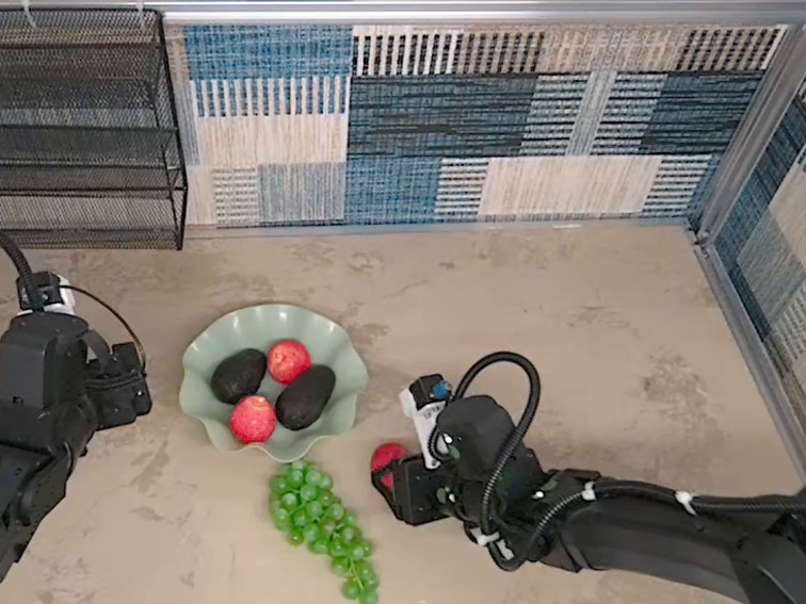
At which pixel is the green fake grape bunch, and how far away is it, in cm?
(304, 504), 90.4 cm
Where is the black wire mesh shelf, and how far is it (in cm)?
(16, 127), 112.6 cm
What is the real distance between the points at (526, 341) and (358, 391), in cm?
29.0
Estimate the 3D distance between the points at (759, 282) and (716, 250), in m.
0.120
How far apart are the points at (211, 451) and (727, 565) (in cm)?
57.3
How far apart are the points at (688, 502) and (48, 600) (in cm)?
65.7
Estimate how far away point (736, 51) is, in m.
1.050
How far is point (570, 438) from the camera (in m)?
0.983
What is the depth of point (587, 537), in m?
0.634
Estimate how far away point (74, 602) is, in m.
0.883
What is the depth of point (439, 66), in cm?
106.9
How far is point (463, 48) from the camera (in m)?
1.046
